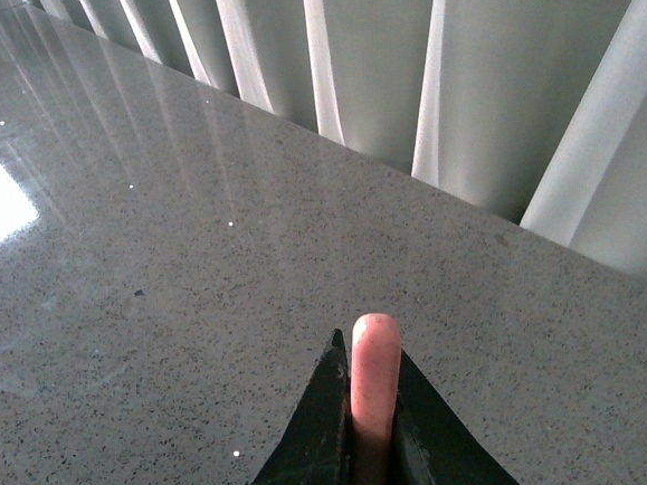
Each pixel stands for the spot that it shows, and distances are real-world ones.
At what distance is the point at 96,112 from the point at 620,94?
2.095 feet

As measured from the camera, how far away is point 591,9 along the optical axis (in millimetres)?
298

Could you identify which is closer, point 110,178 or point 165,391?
point 165,391

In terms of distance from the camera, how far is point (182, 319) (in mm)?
375

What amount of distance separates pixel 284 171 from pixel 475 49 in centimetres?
23.8

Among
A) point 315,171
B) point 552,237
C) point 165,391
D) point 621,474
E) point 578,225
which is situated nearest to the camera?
point 621,474

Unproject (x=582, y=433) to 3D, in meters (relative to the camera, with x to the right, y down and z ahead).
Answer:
(0.167, 0.123, 0.289)

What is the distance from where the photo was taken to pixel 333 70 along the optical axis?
1.484 feet

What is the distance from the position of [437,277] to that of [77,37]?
864 mm

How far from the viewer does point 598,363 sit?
1.049ft

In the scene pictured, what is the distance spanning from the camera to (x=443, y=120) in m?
0.395

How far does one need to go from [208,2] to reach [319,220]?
12.99 inches

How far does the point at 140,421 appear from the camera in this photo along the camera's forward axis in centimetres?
31.8

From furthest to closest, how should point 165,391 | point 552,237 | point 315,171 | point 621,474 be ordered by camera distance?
point 315,171
point 552,237
point 165,391
point 621,474

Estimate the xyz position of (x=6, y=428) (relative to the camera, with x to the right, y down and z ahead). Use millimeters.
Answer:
(-238, 140, 323)

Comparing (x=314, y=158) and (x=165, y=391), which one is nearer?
(x=165, y=391)

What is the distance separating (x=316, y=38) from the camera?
43.7cm

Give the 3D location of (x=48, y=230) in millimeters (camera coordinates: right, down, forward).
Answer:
(-298, -13, 471)

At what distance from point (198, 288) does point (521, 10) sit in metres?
0.333

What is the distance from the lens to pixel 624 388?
1.004 ft

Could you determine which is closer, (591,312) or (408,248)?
(591,312)

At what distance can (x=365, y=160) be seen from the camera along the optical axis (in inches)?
19.75

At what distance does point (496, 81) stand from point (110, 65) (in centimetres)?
66.6
